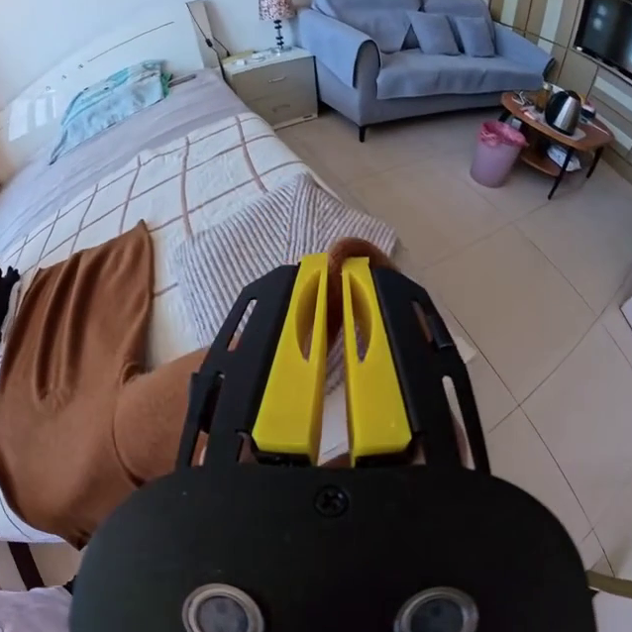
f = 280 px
**Question:** In this photo, does the point at (260, 255) lie less than 20 cm from the point the shot was taken from? Return a boolean.
**Answer:** false

**Question:** The point at (393, 376): less than 4.4 cm from camera? Return a boolean.
**Answer:** false

**Question:** Measure the round table at (555, 140) to the point at (260, 255), straight line. I need it in cm.
**Answer:** 173.9

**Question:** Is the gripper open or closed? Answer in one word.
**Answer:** Closed

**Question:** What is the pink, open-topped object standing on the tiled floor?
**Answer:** A trash bin

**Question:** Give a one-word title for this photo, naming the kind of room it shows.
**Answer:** Bedroom

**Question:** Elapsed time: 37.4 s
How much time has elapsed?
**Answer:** The elapsed time is 37.4 s.

**Question:** Quick sanity check: the round table at (555, 140) more than 230 cm out from the camera? Return a boolean.
**Answer:** false

